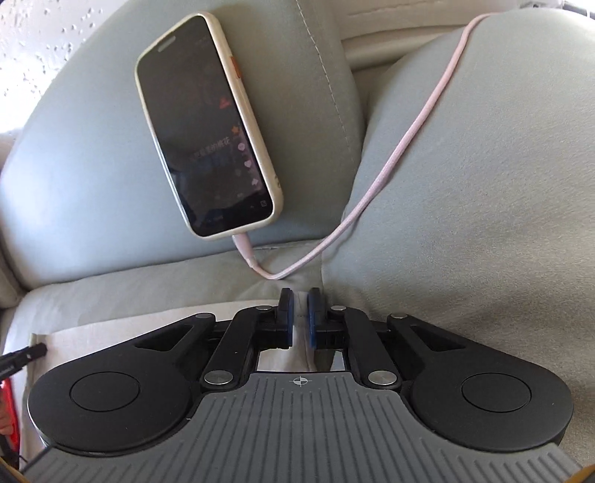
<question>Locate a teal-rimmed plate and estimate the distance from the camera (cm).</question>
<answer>I don't see any teal-rimmed plate in this image.</answer>
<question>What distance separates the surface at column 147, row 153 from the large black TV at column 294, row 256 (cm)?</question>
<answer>No large black TV in view, so I can't say.</answer>
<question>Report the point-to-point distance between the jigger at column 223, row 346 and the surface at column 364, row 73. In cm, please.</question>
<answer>I don't see the jigger anywhere in the frame.</answer>
